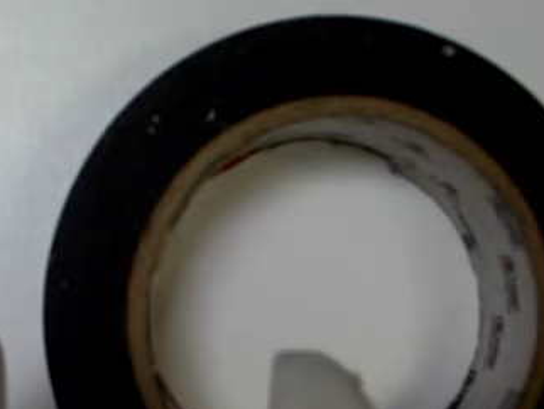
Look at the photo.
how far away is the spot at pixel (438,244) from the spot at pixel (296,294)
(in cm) ~5.3 cm
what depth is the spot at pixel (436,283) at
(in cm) ~15.6 cm
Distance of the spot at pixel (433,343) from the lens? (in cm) ~15.2 cm
